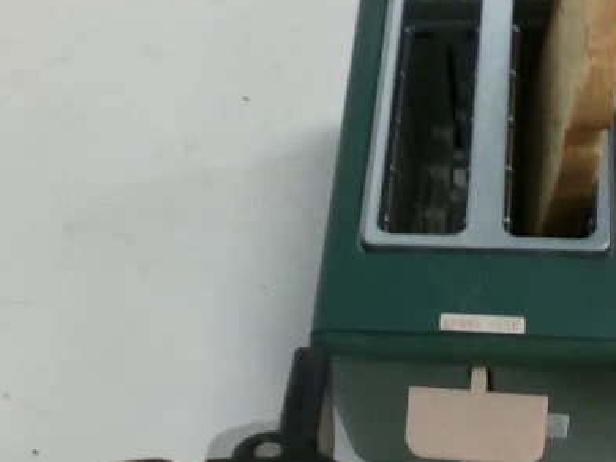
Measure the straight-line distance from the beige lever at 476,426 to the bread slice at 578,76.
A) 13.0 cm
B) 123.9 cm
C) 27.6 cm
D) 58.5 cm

A

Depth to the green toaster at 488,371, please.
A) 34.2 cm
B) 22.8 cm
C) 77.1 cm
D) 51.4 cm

A

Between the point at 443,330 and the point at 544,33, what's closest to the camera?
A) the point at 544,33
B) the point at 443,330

B

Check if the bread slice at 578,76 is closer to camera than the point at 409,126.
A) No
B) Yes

B

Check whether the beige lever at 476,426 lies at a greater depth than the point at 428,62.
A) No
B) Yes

A

